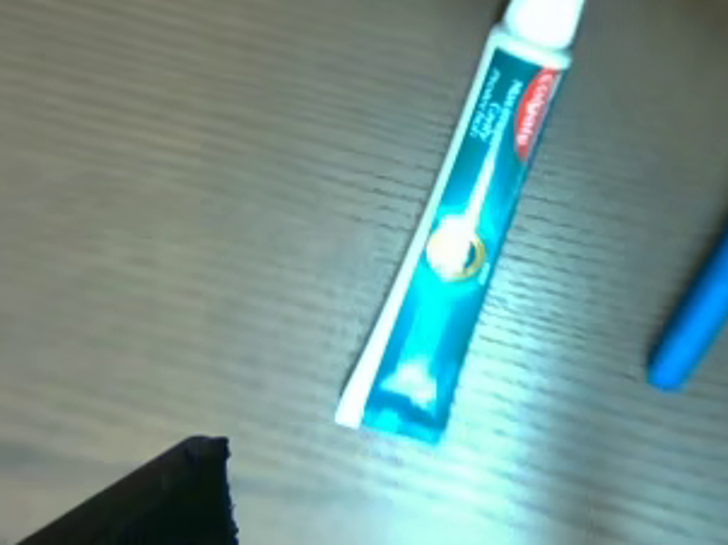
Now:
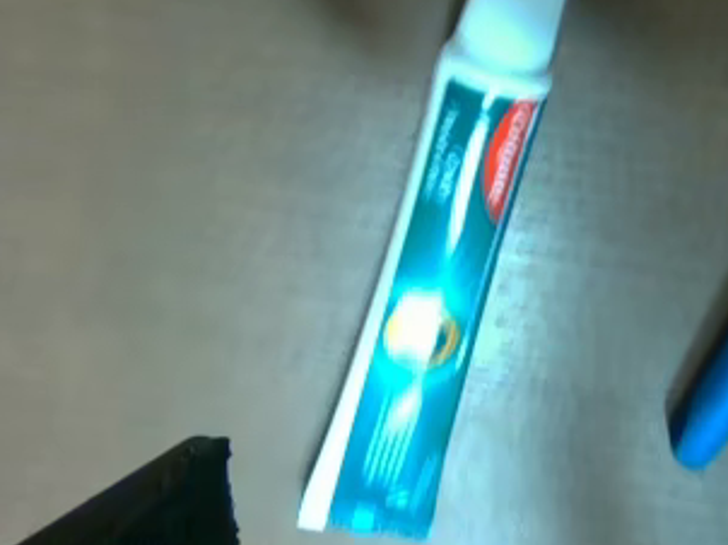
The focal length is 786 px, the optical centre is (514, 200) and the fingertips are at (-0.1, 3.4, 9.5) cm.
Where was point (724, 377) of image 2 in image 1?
[692, 312]
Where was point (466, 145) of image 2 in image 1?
[503, 100]
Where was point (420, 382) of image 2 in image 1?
[451, 291]
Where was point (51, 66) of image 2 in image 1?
[196, 28]
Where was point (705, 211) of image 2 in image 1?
[679, 178]
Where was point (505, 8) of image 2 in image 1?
out of view
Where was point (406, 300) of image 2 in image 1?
[447, 219]
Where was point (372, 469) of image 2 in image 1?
[403, 369]
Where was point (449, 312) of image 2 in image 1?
[479, 234]
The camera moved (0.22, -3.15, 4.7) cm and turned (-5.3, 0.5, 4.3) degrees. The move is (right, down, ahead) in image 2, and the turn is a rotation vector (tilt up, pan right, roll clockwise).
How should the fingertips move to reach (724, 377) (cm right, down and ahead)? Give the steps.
In image 1: (692, 312)
Lens distortion: small
Without the rotation = (692, 312) rotated by (5.3, -0.5, -4.3) degrees = (689, 225)
Shift in y = 225 - 377 = -152 px
Pixels from centre = 225 - 200 = 25 px
Depth = (focal length * move down - pixels from centre * move ahead) / shift = (786 * (-3.15) - 25 * 4.7) / (-152) = (-2475.9 - 117.5) / (-152) = -2593.4 / (-152) = 17.1 cm
Right of the camera = (x - centre x) * depth / focal length = (724 - 514) * 17.1 / 786 = 4.6 cm
Down from the camera = (y - centre y) * depth / focal length = (377 - 200) * 17.1 / 786 = 3.9 cm
From the fingertips = (right, down, depth) - fingertips = (4.6, 3.9, 17.1) - (-0.1, 3.4, 9.5) = (4.7, 0.5, 7.6) cm
Between the fingers? no
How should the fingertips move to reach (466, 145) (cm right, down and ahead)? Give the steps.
In image 1: (503, 100)
Lens distortion: small
Without the rotation = (503, 100) rotated by (5.3, -0.5, -4.3) degrees = (486, 26)
Shift in y = 26 - 145 = -119 px
Pixels from centre = 26 - 200 = -174 px
Depth = (focal length * move down - pixels from centre * move ahead) / shift = (786 * (-3.15) - (-174) * 4.7) / (-119) = (-2475.9 - (-817.8)) / (-119) = -1658.1 / (-119) = 13.9 cm
Right of the camera = (x - centre x) * depth / focal length = (466 - 514) * 13.9 / 786 = -0.8 cm
Down from the camera = (y - centre y) * depth / focal length = (145 - 200) * 13.9 / 786 = -1.0 cm
From the fingertips = (right, down, depth) - fingertips = (-0.8, -1.0, 13.9) - (-0.1, 3.4, 9.5) = (-0.7, -4.4, 4.4) cm
Between the fingers? no
